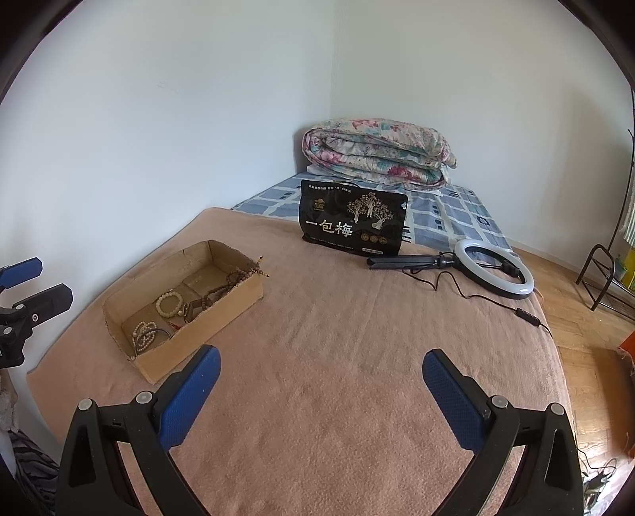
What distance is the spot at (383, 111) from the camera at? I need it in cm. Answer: 127.4
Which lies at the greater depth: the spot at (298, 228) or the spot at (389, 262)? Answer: spot at (298, 228)
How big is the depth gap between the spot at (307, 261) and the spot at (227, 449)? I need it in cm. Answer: 30.9
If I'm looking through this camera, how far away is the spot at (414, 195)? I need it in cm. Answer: 102.3
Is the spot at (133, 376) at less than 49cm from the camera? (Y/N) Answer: Y.
